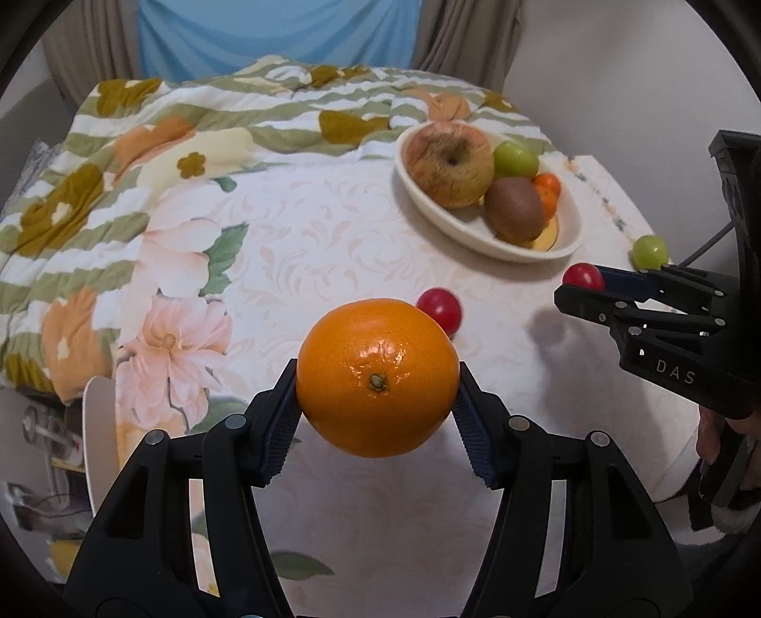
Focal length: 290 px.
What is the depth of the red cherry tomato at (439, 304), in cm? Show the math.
Real span ~ 3.0 cm
Opposite edges: (425, 291), (460, 324)
Span in the image = sqrt((460 - 425)**2 + (324 - 291)**2) = 48 px
Depth = focal length * real span / span in the image = 290 * 3.0 / 48 = 18.1 cm
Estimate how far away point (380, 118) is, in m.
0.66
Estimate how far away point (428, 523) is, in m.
0.12
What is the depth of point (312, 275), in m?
0.20
